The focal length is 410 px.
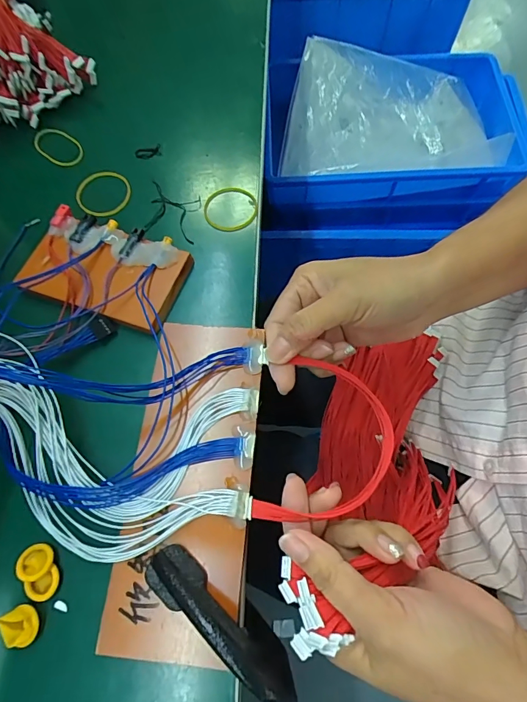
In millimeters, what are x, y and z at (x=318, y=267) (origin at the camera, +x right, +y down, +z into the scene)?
(39, -58, 289)

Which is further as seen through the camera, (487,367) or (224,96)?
(224,96)

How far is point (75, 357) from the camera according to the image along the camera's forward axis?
0.978ft

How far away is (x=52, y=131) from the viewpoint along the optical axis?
0.39m

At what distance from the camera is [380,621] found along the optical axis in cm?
20.1

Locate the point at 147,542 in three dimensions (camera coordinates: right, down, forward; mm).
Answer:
(-67, 111, 238)

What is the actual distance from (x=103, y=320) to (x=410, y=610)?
0.26 metres

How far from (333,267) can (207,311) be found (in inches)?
3.86

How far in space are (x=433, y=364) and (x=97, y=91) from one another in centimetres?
44.2

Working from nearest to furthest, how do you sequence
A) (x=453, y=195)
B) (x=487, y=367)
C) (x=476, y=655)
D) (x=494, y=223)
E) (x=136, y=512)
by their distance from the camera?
(x=476, y=655), (x=136, y=512), (x=494, y=223), (x=487, y=367), (x=453, y=195)

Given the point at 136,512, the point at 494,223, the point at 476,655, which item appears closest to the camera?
the point at 476,655

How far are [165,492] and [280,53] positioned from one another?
791 mm

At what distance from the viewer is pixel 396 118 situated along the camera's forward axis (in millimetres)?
736

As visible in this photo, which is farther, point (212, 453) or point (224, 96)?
point (224, 96)

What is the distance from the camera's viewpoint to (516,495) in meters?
0.31

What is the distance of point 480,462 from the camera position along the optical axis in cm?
33.6

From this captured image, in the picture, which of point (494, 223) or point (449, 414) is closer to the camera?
point (494, 223)

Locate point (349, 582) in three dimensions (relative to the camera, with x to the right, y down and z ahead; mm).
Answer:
(45, 121, 214)

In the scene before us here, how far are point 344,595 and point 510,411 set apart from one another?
0.652 ft

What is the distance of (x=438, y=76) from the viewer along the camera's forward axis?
0.75 metres

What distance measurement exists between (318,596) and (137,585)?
10.1 cm

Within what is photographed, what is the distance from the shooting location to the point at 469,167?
2.147 ft

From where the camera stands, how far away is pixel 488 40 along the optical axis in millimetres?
1537
